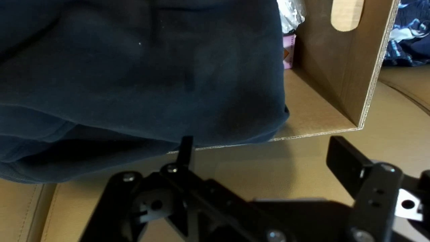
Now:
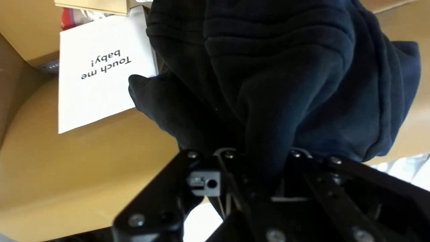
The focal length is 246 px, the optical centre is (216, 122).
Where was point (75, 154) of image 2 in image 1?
out of view
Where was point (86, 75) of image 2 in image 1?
out of view
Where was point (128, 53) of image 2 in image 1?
out of view
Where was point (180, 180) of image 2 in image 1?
on the gripper
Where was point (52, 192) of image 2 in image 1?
out of view
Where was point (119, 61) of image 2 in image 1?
out of view
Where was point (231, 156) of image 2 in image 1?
on the gripper
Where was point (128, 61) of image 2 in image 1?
out of view
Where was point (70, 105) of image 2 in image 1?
out of view
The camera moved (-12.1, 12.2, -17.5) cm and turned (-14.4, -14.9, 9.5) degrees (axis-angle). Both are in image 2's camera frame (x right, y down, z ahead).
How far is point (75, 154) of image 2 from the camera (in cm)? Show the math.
In image 1: out of view, so can't triangulate
Depth by eye ≈ 53.1 cm
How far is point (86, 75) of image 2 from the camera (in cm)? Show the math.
In image 1: out of view, so can't triangulate
Depth by eye ≈ 59.7 cm
